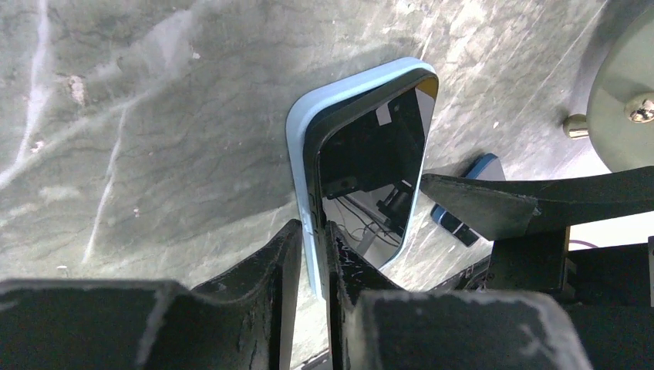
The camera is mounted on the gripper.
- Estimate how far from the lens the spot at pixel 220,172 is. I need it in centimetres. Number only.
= 13
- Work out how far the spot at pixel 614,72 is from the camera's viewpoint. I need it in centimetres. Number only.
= 25
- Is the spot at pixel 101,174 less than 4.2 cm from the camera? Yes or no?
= no
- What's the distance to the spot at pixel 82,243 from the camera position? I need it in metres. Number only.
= 0.11
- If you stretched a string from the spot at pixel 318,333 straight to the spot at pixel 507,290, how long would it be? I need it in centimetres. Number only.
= 15
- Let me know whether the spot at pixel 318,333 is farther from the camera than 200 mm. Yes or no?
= yes
